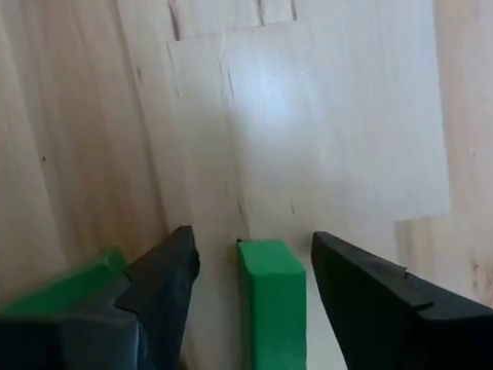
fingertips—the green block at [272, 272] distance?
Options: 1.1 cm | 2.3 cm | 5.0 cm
2.3 cm

